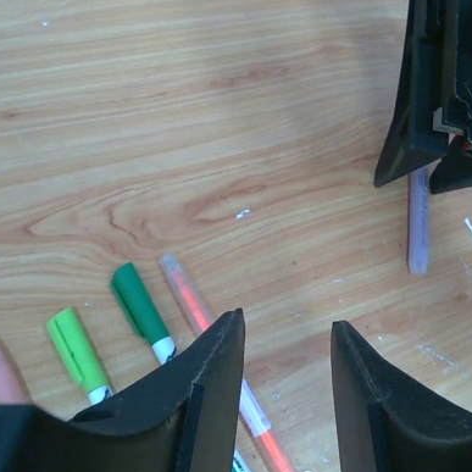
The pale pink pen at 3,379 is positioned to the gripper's left.
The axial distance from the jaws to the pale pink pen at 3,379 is 1 cm.
